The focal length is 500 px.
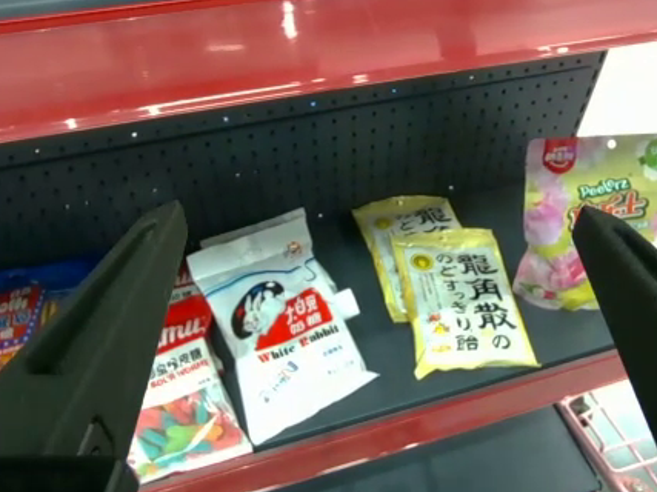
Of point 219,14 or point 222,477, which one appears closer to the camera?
point 219,14

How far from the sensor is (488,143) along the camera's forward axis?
681 mm

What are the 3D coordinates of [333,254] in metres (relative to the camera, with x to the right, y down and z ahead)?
(0.006, 0.011, 0.648)

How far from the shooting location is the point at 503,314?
21.86 inches

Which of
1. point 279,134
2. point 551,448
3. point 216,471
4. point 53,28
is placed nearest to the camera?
point 53,28

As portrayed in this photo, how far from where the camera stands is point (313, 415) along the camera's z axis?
19.75 inches

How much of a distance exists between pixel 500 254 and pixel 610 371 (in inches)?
7.17

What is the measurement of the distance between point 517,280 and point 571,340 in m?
0.088

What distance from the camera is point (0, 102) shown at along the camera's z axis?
180mm

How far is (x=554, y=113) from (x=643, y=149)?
0.205 metres

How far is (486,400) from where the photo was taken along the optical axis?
0.526 meters

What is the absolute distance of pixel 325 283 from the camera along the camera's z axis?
565 mm

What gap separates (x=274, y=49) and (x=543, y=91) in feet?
1.835

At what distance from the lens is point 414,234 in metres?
0.635

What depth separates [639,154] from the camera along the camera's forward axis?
0.488 m

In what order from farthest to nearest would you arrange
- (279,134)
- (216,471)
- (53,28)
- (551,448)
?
(551,448), (279,134), (216,471), (53,28)

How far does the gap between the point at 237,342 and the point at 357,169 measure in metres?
0.271

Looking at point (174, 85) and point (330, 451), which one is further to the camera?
point (330, 451)

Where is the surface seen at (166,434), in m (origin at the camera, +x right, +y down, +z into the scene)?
(-0.153, 0.179, 0.480)

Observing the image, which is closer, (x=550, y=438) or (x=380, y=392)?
(x=380, y=392)

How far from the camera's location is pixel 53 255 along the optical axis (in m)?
0.610

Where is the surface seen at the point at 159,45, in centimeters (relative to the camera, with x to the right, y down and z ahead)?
(-6.2, -7.3, 18.4)

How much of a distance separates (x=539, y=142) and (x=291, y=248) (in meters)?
0.290
